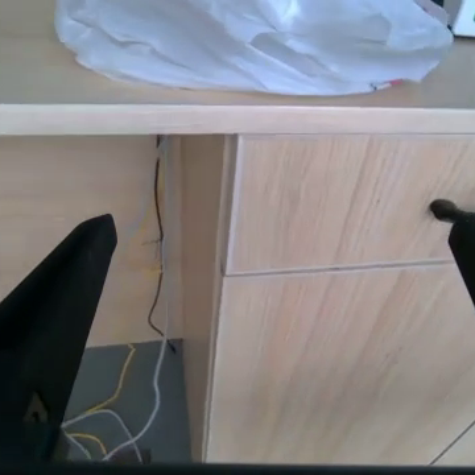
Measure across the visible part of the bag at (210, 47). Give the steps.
Physical size ~ 24.5 cm
Endpoints: (69, 47), (447, 47)
Apparent size = 447 - 69 = 378 px
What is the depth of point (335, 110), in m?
0.264
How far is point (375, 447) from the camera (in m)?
0.703
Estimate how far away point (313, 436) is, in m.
0.618
